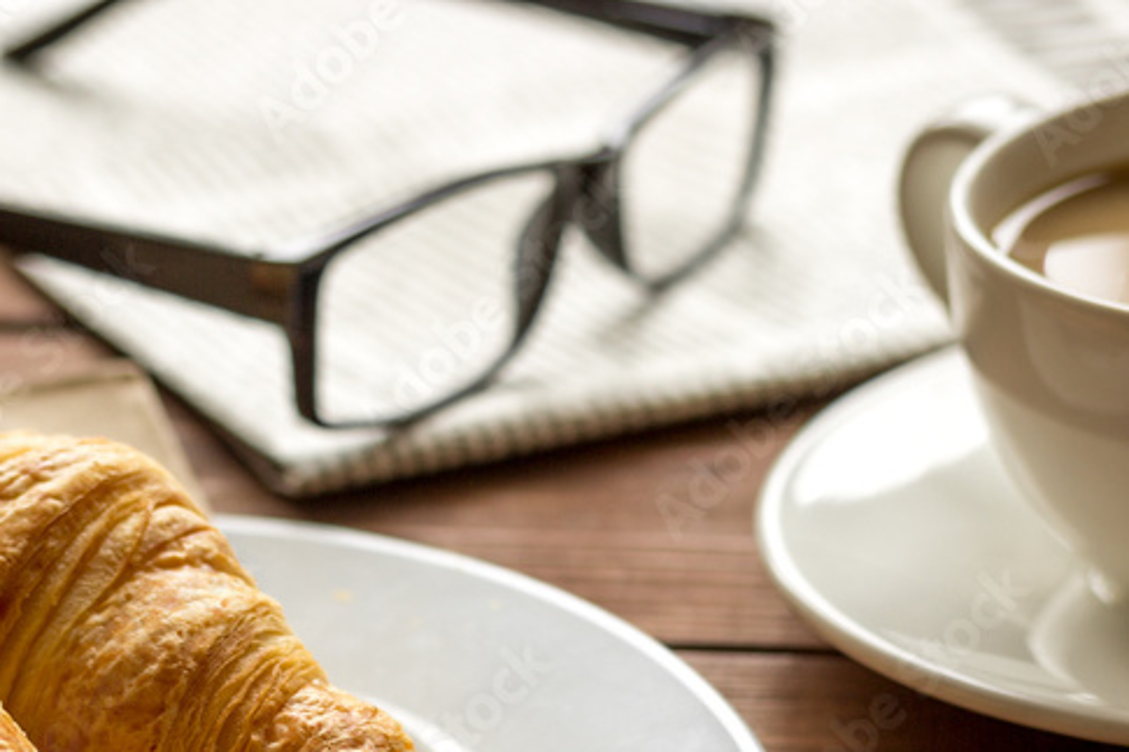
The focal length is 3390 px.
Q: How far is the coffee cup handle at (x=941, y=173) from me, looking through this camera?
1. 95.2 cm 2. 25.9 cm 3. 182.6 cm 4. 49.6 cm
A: 4. 49.6 cm
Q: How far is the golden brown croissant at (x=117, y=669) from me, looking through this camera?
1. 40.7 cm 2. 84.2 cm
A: 1. 40.7 cm
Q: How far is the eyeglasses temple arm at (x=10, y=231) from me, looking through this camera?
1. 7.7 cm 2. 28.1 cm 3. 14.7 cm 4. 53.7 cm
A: 4. 53.7 cm
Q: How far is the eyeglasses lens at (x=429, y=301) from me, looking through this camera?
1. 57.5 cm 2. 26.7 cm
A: 1. 57.5 cm
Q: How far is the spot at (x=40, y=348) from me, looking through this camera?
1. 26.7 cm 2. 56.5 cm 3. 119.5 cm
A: 2. 56.5 cm
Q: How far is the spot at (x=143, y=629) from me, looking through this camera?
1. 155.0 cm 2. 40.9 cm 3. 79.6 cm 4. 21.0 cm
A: 2. 40.9 cm
